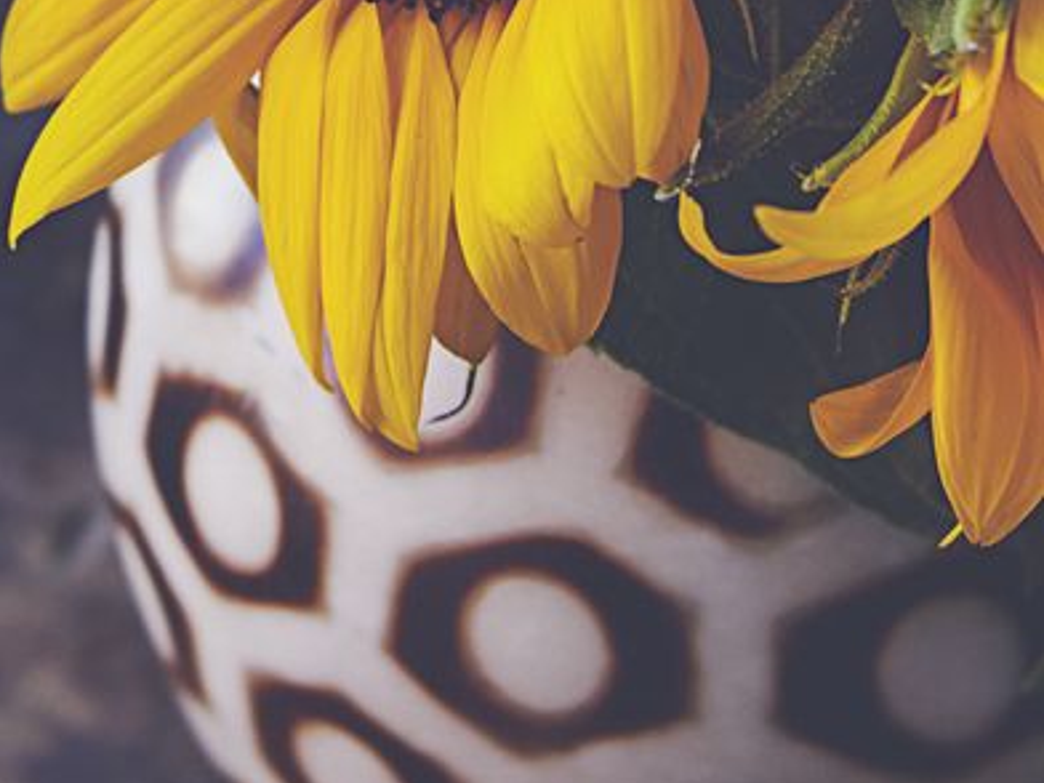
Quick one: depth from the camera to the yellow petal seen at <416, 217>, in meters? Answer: 0.463 meters
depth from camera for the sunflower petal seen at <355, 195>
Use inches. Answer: 18.3 inches
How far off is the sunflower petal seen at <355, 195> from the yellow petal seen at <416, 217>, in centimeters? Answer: 0.6 centimeters
